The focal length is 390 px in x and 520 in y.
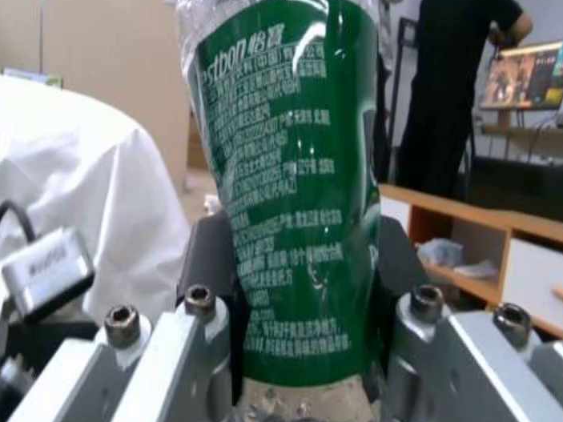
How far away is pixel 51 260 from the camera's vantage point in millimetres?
211

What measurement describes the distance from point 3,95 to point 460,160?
251.1 centimetres

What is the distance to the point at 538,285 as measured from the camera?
1364 mm

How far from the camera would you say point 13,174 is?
1.371 ft

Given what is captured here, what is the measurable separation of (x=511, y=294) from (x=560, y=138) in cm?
158.8

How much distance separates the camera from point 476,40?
234.6 cm

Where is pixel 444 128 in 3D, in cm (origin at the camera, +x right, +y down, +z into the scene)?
(98.2, -37.5, 244.3)

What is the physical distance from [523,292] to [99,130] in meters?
1.439

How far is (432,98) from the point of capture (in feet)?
8.030

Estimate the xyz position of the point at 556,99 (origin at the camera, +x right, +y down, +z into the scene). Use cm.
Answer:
(169.2, -51.4, 252.3)

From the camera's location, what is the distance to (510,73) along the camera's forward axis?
2.842 meters

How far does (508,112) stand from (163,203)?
3.016 m

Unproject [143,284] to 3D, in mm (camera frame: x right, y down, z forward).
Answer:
(-177, 71, 489)

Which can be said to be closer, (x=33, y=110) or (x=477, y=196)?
(x=33, y=110)

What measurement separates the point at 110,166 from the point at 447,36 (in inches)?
92.56

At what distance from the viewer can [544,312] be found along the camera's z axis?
52.69 inches

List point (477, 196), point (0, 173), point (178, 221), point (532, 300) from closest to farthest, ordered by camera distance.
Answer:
point (0, 173) < point (178, 221) < point (532, 300) < point (477, 196)

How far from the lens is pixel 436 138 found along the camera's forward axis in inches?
96.70

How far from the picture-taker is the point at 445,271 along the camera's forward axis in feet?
5.525

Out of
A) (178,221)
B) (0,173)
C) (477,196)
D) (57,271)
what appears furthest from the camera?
(477,196)

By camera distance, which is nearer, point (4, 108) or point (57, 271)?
point (57, 271)

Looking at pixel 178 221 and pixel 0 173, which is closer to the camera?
pixel 0 173

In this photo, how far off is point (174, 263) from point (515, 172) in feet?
5.595
